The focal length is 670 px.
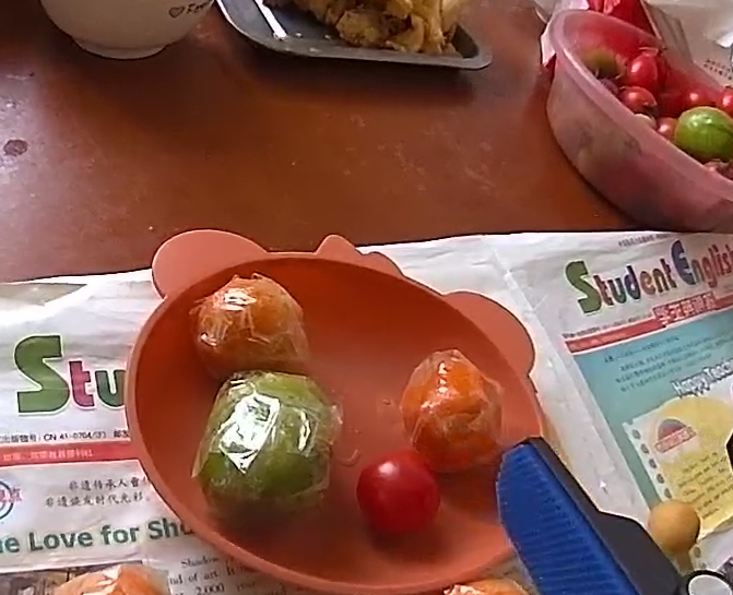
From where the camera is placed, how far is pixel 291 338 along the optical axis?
23.2cm

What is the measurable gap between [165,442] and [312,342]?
8.2 cm

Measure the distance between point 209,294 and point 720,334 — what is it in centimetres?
32.6

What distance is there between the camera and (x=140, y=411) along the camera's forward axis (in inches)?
7.99

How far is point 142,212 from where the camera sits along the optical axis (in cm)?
29.2

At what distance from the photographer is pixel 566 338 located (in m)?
0.334

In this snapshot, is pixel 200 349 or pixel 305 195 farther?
pixel 305 195

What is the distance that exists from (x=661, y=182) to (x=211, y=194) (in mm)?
281

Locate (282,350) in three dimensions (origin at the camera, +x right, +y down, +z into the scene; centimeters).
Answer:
(-2.9, 1.8, 23.0)

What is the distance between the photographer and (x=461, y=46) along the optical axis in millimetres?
494

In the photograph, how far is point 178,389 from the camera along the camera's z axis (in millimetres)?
225

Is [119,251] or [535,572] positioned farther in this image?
[119,251]

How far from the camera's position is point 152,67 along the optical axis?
1.201ft

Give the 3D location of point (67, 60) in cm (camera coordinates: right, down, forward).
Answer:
(-16.9, -13.9, 34.5)

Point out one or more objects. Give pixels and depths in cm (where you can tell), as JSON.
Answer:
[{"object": "round wooden table", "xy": [8, 159], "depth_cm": 28.2}, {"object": "orange plate", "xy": [334, 397]}, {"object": "cherry tomato", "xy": [398, 495], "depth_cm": 22.0}]

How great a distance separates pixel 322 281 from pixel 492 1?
1.551 ft

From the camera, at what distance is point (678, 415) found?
13.14 inches

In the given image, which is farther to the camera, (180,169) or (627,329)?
(627,329)
